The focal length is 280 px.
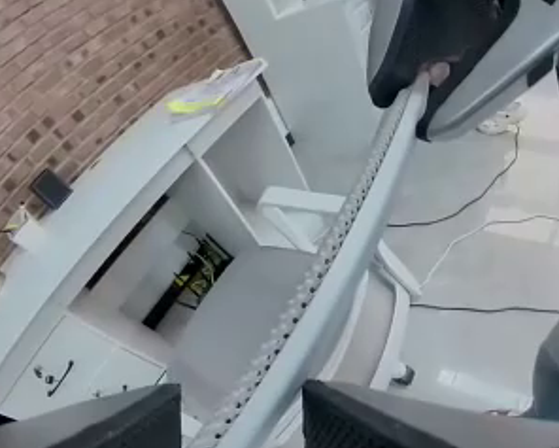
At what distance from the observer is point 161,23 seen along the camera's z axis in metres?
1.078

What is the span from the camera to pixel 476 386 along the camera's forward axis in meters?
0.665

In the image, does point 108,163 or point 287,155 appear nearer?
point 108,163

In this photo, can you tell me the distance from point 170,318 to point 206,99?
3.303 ft

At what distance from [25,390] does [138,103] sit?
111.4 cm

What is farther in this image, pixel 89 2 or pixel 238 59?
pixel 238 59

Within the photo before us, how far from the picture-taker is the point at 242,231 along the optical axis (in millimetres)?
968

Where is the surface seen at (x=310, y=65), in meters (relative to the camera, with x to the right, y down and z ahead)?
(0.168, -0.786, 1.335)

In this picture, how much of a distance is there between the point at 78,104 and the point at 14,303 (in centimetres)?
77.2

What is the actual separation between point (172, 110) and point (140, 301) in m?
0.867

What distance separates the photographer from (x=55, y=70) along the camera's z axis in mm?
794

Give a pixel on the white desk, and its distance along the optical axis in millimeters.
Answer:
(123,191), 610 millimeters

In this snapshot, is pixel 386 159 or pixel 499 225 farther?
pixel 499 225

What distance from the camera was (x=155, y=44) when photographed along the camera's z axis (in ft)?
3.551

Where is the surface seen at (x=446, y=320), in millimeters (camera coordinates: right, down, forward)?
(528, 293, 821)

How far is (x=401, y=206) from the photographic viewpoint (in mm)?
1166

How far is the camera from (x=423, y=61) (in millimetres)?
151

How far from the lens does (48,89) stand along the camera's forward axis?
789 mm
